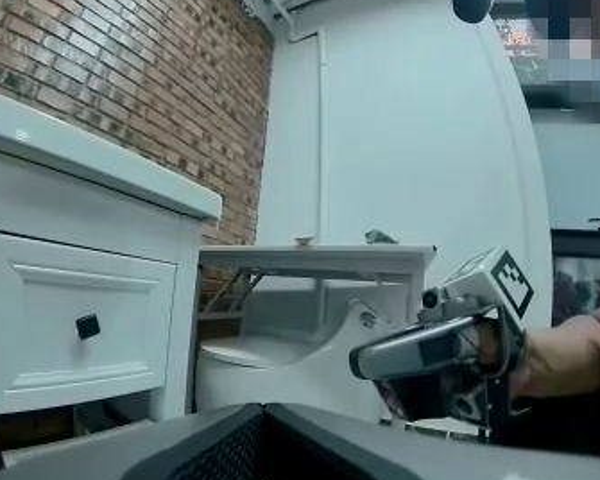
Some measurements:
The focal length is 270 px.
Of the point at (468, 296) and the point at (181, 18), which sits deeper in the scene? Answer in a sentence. The point at (181, 18) is the more distant one.
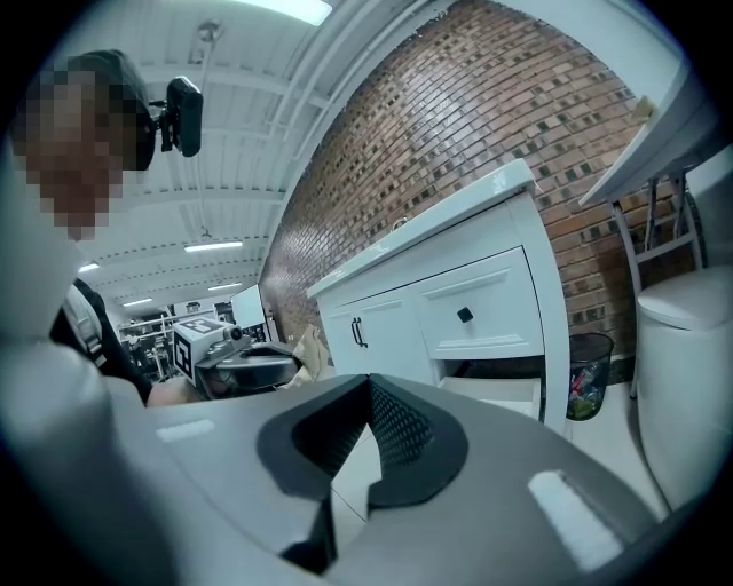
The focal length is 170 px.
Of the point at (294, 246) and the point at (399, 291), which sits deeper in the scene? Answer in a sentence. The point at (294, 246) is the more distant one.
